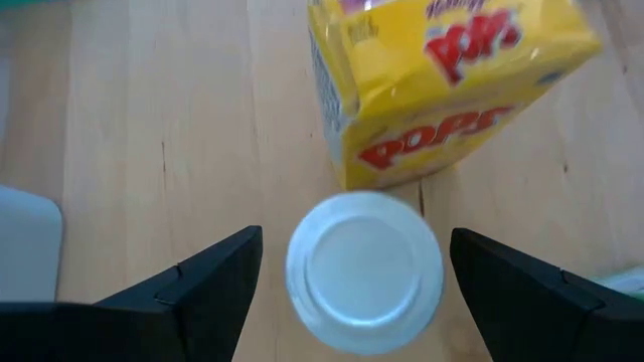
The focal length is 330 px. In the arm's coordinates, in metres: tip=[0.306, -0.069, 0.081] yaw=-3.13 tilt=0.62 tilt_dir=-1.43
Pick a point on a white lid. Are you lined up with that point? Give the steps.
White lid: at (365, 261)
Spot straight below the gripper: (354, 241)
Offset right in the image ≈ 0.003 m
Offset up in the image ≈ -0.007 m
Image right, in the arm's axes = (cos(yaw), sin(yaw)) = (cos(-3.13), sin(-3.13)) = (-1.000, -0.012)
Image up, in the arm's axes = (-sin(yaw), cos(yaw)) = (0.012, -1.000)
Move = offset right × image right + offset up × image up = 0.003 × (-1.000, -0.012) + (-0.007) × (0.012, -1.000) = (-0.003, 0.007) m
Goal = tip + move = (0.306, -0.069) + (-0.003, 0.007) = (0.303, -0.062) m
Distance to move = √((-0.003)² + 0.007²) = 0.008 m
Lined up (within 0.02 m)? 0.008 < 0.02, so yes
